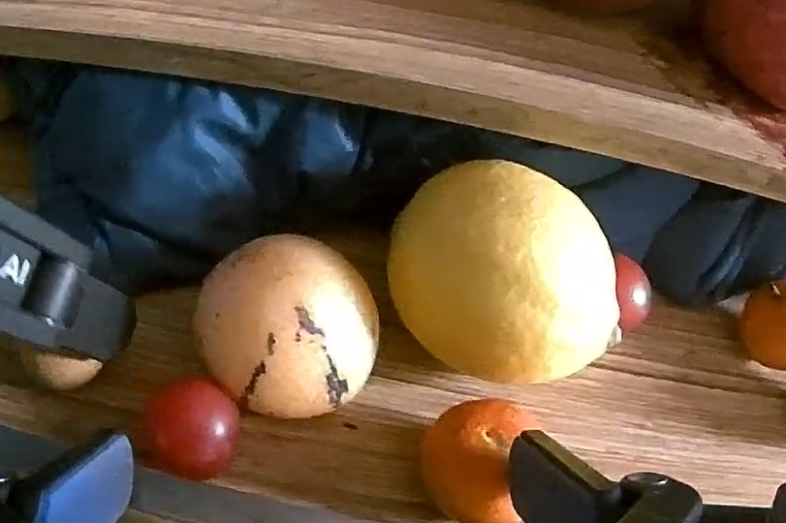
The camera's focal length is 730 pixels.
Prompt: If a pan meant to centre the cherry tomato @ (191, 427) went the right way but far too far, which edge of the view would the cherry tomato @ (191, 427) drift toward, right or left? Format: JSON
Response: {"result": "right"}

Prompt: If I tell a helper to swap the cherry tomato @ (191, 427) with the mandarin @ (472, 464), in which direction would they carry the cherry tomato @ (191, 427) across the image, left or right? Format: JSON
Response: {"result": "right"}

